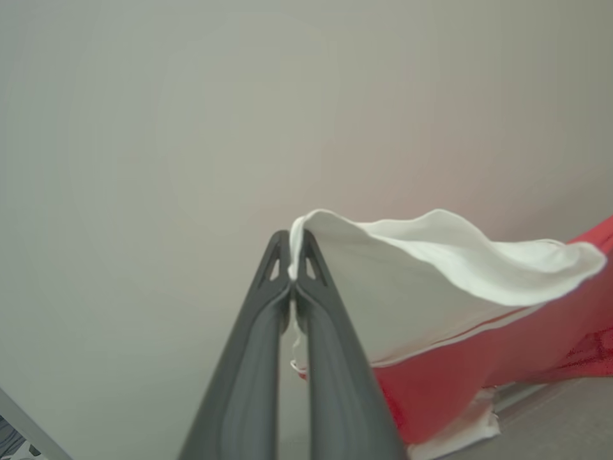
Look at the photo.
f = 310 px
Q: Which sits in front relative to the camera, the point at 84,91 or the point at 140,280?
A: the point at 140,280 B: the point at 84,91
A: B: the point at 84,91
Q: Which sits in front relative to the camera, the point at 517,141 or the point at 423,79?
A: the point at 423,79 B: the point at 517,141
A: A: the point at 423,79
Q: What's the camera's distance to the point at 179,211?
A: 29 centimetres B: 42 centimetres
A: A: 29 centimetres
Q: Find the distance between the point at 423,79 and the point at 324,62.
A: 22 centimetres B: 33 centimetres C: 9 centimetres D: 14 centimetres
A: C: 9 centimetres
Q: how far away is the point at 315,153 from the camera in this shot
A: 14 centimetres B: 124 centimetres C: 29 centimetres D: 60 centimetres
A: C: 29 centimetres
Q: Let me know the depth of the point at 324,62.
A: 13 centimetres B: 7 centimetres C: 26 centimetres D: 3 centimetres
A: C: 26 centimetres
